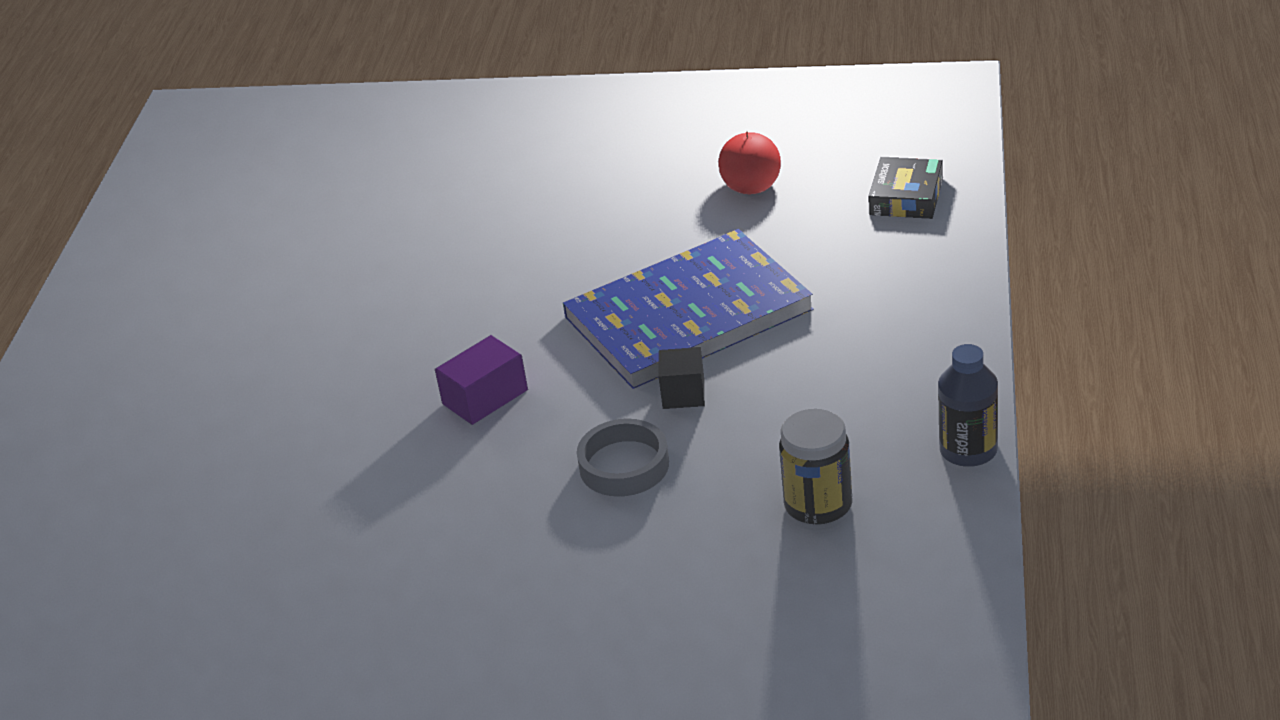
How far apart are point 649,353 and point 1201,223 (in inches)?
72.57

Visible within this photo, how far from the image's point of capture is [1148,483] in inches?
125.35

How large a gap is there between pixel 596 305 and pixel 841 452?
42.9 cm

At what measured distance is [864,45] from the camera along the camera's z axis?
4.320m

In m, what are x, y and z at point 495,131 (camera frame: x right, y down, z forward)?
(-0.185, -0.292, 2.603)

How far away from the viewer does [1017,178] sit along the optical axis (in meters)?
3.874

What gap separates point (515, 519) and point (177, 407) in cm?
44.4

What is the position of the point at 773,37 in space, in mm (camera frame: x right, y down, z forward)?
(287, -694, 4387)

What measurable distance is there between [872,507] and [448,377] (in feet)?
1.540

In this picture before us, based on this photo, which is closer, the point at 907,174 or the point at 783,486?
the point at 783,486

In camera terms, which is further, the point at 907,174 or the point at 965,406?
the point at 907,174

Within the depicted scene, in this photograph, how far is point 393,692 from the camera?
1861 mm

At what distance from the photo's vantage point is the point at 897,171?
2386mm

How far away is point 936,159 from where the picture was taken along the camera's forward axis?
94.36 inches

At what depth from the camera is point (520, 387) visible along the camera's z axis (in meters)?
2.172

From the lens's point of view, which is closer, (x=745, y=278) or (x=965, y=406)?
(x=965, y=406)

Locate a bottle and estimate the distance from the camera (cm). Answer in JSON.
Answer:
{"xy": [968, 409], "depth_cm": 197.0}

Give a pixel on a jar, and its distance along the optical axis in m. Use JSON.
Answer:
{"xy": [815, 466], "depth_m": 1.920}

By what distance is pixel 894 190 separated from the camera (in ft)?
7.730
